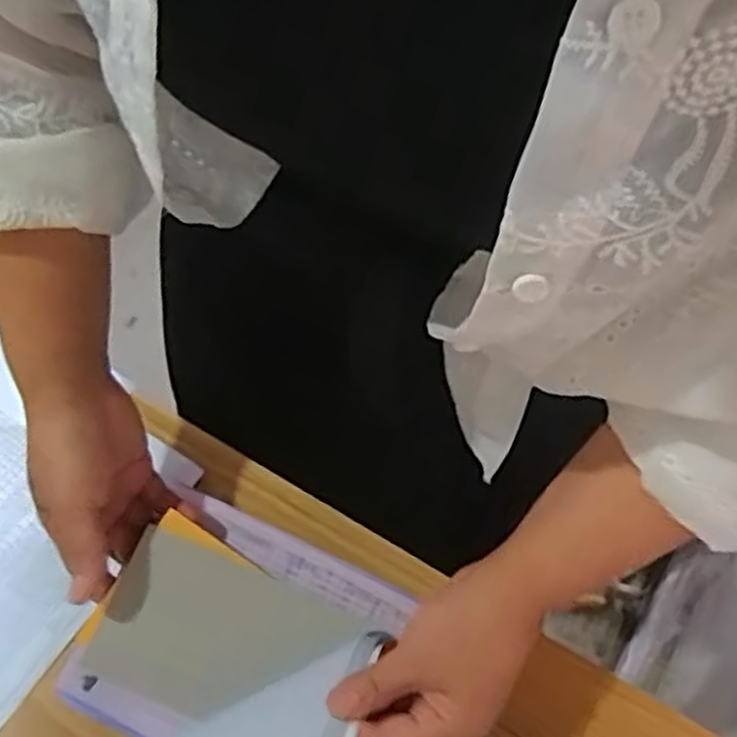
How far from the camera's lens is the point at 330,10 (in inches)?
20.51

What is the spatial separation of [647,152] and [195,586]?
347mm

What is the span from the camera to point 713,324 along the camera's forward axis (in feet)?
0.967

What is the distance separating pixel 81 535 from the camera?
0.399 metres

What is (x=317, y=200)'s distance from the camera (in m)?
0.552

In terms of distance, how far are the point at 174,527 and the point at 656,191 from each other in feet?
1.099

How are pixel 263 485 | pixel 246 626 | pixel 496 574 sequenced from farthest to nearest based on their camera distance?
pixel 263 485 → pixel 246 626 → pixel 496 574

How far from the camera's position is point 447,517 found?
28.61 inches

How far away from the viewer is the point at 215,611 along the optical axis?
0.448m

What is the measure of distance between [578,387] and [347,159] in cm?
26.6

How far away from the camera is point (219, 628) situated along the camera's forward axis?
17.48 inches

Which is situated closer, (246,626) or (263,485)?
(246,626)

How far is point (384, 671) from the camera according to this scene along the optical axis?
0.389 meters

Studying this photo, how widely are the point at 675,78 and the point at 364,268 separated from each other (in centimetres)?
37.9

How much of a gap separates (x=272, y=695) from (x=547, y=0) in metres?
0.459

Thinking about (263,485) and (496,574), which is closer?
(496,574)

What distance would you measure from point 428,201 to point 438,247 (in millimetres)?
33

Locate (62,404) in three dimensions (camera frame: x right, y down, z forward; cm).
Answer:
(-16.4, 2.0, 40.1)

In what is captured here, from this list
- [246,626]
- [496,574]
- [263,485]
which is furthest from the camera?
[263,485]

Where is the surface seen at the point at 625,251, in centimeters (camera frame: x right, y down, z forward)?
(7.5, -3.3, 24.2)

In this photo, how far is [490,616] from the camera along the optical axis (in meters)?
0.397

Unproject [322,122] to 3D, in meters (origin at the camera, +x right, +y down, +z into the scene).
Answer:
(-0.034, -0.165, 0.541)
